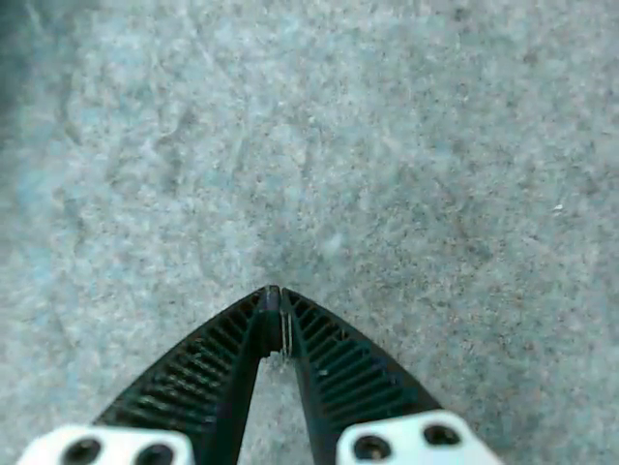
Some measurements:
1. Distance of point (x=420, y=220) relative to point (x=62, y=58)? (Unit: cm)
12.5
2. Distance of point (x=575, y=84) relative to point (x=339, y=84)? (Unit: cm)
8.1
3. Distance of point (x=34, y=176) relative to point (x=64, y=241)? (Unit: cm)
2.2
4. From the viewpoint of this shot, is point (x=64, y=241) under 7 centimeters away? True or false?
false
